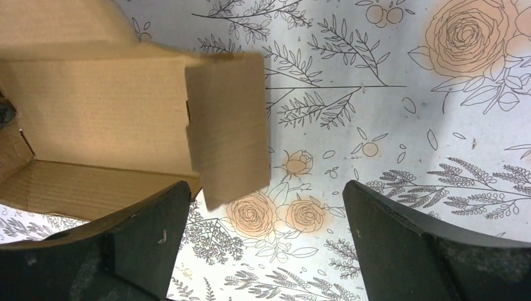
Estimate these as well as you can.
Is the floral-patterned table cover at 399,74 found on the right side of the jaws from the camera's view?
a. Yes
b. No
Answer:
a. Yes
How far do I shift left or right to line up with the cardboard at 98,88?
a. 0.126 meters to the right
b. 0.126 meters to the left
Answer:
b. 0.126 meters to the left
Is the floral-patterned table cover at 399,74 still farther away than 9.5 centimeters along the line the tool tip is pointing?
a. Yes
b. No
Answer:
b. No
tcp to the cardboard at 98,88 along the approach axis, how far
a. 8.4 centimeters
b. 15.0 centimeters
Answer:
a. 8.4 centimeters
